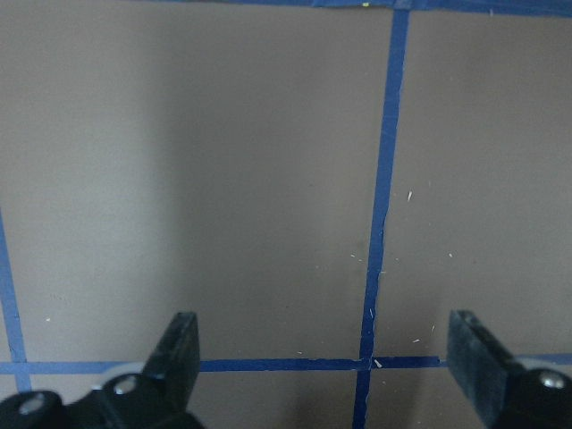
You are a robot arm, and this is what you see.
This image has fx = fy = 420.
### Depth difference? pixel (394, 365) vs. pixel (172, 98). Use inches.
2.4 in

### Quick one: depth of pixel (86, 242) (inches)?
10.4 in

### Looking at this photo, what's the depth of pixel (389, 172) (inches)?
10.3 in

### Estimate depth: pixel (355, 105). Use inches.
9.8 in

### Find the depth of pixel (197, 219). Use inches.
10.3 in

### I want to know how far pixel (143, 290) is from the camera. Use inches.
10.8 in

